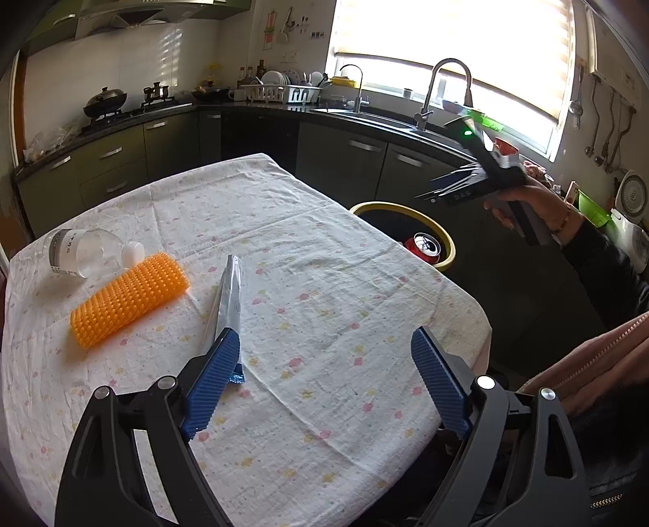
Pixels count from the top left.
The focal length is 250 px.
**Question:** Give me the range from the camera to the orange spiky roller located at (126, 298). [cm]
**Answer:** 18 cm

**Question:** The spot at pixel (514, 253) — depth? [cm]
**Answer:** 67 cm

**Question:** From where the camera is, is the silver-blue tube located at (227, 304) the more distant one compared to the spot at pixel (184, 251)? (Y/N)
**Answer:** N

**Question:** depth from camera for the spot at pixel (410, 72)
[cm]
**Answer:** 102 cm

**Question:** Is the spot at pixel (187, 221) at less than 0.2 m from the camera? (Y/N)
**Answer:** N

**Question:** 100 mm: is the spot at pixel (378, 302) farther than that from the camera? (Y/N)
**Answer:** Y

